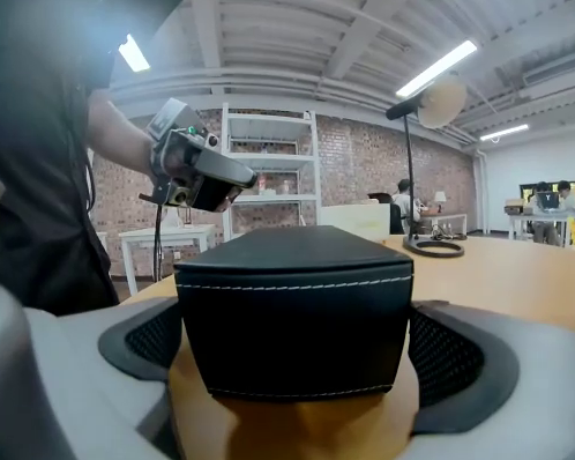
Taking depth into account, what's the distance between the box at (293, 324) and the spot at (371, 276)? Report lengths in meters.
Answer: 0.044 meters or so.
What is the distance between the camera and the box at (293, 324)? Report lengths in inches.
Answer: Approximately 3.2 inches.
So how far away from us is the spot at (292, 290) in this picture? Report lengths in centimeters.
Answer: 8.0 centimeters.
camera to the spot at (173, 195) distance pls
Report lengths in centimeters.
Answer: About 22.1 centimeters from the camera.
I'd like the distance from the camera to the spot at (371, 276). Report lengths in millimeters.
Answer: I'd estimate 78 millimeters.
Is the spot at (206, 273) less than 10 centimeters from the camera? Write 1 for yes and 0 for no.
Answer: 1
